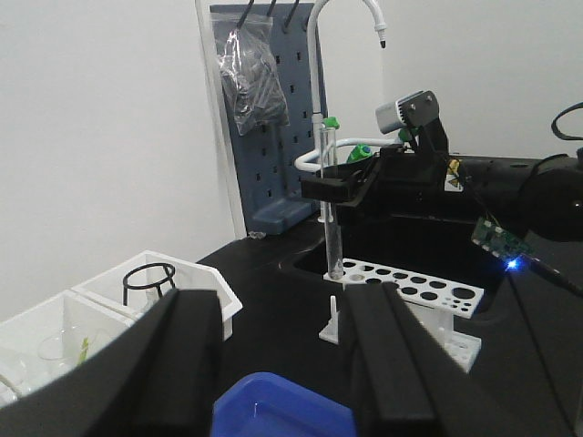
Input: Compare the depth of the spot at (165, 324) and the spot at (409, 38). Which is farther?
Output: The spot at (409, 38)
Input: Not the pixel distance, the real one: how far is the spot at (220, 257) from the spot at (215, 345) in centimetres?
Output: ~94.7 centimeters
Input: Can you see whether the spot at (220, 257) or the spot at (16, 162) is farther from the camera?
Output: The spot at (220, 257)
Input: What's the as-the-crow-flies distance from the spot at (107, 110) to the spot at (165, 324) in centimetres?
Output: ~80.2 centimeters
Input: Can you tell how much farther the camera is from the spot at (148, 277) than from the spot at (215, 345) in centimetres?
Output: ~65.7 centimeters
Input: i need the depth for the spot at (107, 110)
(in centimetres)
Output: ~82.4 centimeters
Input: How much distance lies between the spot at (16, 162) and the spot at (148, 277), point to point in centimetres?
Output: ~27.7 centimeters
